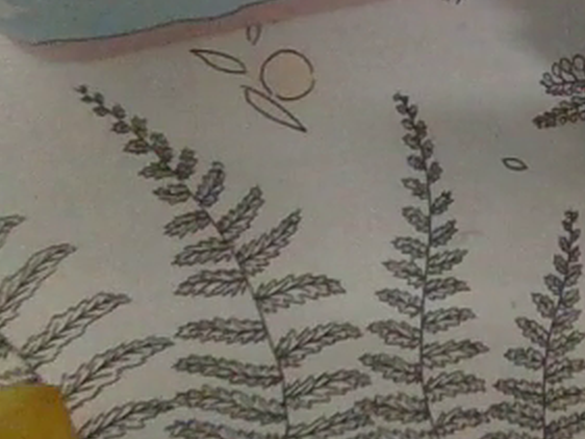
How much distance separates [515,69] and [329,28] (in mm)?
27

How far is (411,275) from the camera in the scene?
10.9 cm

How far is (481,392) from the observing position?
0.351ft

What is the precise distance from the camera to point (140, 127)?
0.12m

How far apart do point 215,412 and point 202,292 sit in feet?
0.05

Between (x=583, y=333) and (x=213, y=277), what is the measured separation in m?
0.05

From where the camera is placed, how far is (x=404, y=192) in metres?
0.11

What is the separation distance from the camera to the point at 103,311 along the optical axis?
0.11m

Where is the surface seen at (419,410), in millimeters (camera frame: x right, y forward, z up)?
(17, 108, -25)

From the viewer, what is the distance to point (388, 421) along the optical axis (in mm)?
108

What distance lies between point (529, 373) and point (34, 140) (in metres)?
0.07

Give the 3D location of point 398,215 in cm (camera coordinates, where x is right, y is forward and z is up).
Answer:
(1.4, 11.0, 0.1)

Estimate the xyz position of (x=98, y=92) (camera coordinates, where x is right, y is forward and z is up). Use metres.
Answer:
(-0.026, 0.116, 0.018)

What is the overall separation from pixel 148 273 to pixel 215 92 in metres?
0.03

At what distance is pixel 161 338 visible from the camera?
4.41 inches

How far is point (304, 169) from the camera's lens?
112 mm

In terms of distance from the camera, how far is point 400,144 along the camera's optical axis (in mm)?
111
